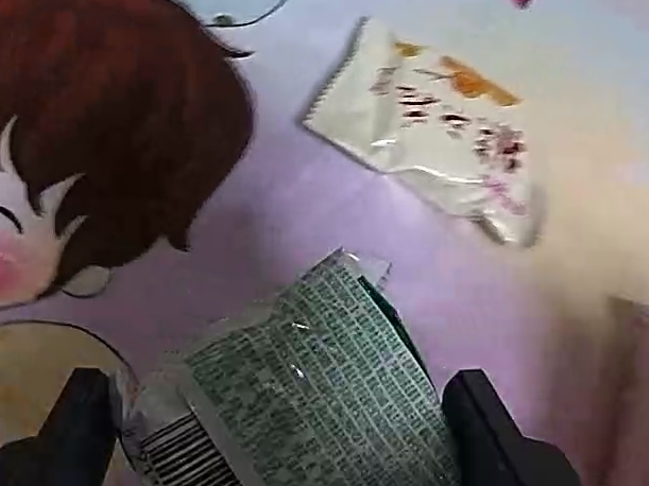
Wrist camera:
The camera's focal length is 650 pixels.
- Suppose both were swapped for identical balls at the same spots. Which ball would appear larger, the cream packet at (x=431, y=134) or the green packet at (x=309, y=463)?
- The green packet
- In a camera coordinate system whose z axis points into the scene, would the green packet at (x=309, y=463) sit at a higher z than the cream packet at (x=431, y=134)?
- No
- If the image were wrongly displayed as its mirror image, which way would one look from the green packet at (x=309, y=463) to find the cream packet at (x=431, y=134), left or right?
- Left
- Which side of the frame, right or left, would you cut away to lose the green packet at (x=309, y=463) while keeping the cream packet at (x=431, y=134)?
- Left
